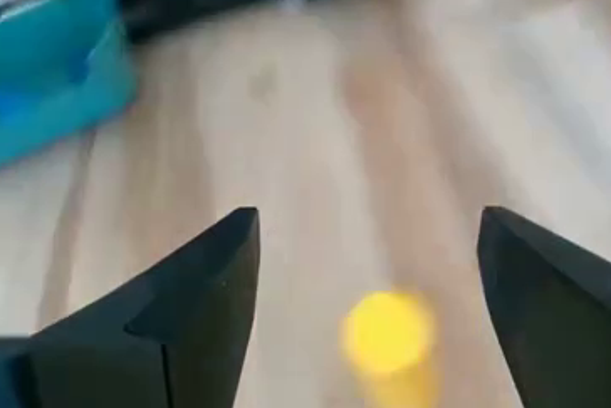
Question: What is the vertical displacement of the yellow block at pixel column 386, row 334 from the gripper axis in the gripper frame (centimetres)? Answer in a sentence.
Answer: To line the gripper up with the yellow block at pixel column 386, row 334 in its own frame, it must move 8.0 centimetres down.

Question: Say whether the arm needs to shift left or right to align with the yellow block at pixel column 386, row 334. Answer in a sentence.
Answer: To line up with the yellow block at pixel column 386, row 334, the gripper must shift right.

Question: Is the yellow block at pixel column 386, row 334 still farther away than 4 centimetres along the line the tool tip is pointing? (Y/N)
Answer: Y.

